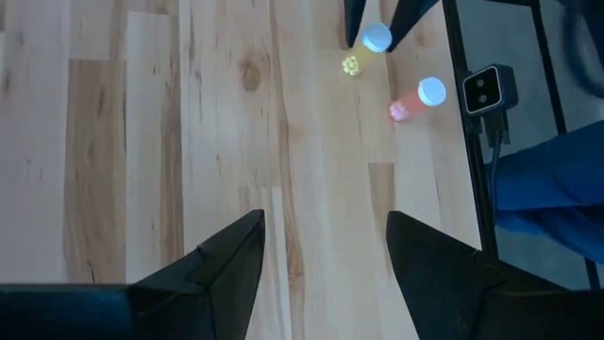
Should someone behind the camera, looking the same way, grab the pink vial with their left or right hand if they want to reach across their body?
left

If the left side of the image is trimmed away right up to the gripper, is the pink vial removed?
no

